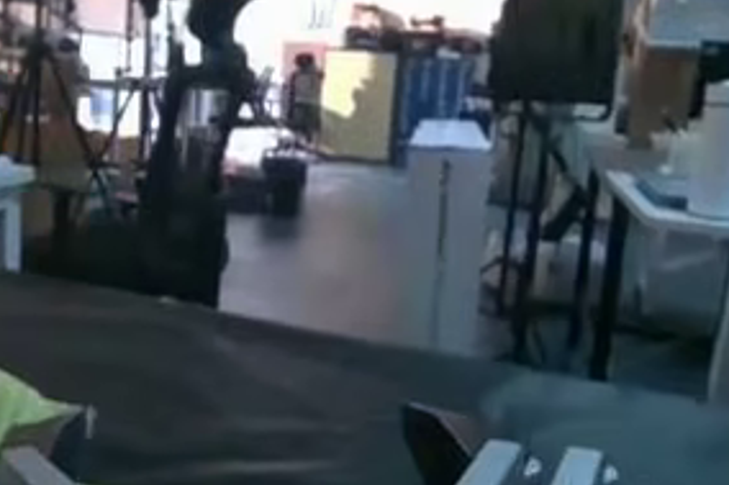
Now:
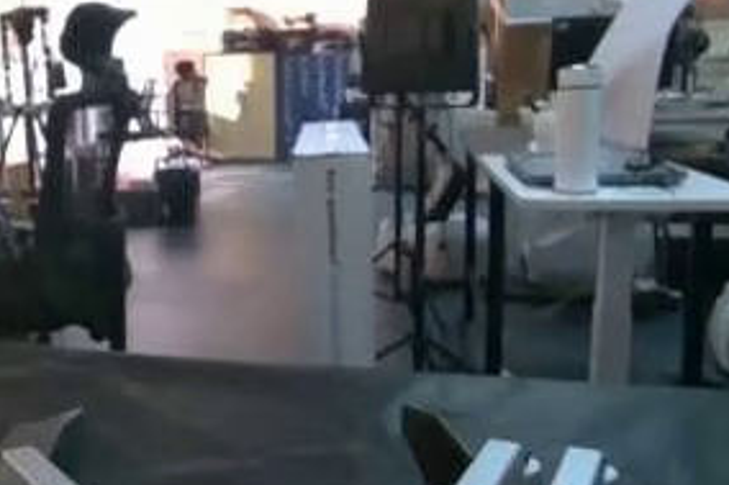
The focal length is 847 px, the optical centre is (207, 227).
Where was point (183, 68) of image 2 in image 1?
[302, 59]
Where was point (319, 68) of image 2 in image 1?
[442, 73]
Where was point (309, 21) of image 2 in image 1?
[436, 25]
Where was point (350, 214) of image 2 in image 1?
[463, 210]
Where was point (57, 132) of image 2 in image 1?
[171, 107]
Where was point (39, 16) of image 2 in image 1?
out of view
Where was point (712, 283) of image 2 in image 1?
out of view
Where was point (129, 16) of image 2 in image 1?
out of view
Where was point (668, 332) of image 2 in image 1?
out of view
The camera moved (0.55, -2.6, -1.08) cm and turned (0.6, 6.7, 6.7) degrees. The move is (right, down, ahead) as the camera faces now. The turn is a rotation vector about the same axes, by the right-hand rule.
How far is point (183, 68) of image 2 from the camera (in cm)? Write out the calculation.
Same point in image 1: (302, 59)
Lens distortion: small
Corrected for the turn = (302, 59) rotated by (-0.6, -6.7, -6.7) degrees = (183, 65)
Disparity in y = 65 - 68 = -3 px, too small to triangulate
Depth ≈ 677.9 cm
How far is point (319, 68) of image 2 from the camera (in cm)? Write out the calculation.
Same point in image 1: (442, 73)
Lens distortion: small
Corrected for the turn = (442, 73) rotated by (-0.6, -6.7, -6.7) degrees = (320, 66)
Disparity in y = 66 - 68 = -2 px, too small to triangulate
Depth ≈ 678.7 cm
